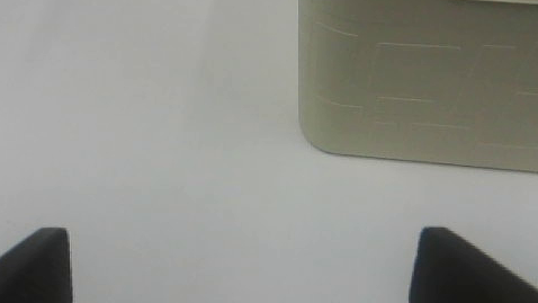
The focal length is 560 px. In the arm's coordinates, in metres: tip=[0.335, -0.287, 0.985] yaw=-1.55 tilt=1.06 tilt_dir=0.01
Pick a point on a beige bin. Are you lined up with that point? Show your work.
Beige bin: pixel (444, 62)
Going straight down, the gripper lands: below the picture
Gap right in the picture: about 0.127 m
Gap up in the picture: about 0.188 m
Picture right, in the arm's axes = (cos(yaw), sin(yaw)) = (cos(-1.55), sin(-1.55)) = (0.021, -1.000)
Picture up, in the arm's axes = (-sin(yaw), cos(yaw)) = (1.000, 0.021)
Move = gap right * picture right + gap up * picture up = 0.127 * (0.021, -1.000) + 0.188 * (1.000, 0.021) = (0.191, -0.123) m
Goal = tip + move = (0.335, -0.287) + (0.191, -0.123) = (0.526, -0.410) m
Length of the move = sqrt(0.191^2 + (-0.123)^2) = 0.227 m
Lined up (within 0.02 m)? 0.227 >= 0.02, so no
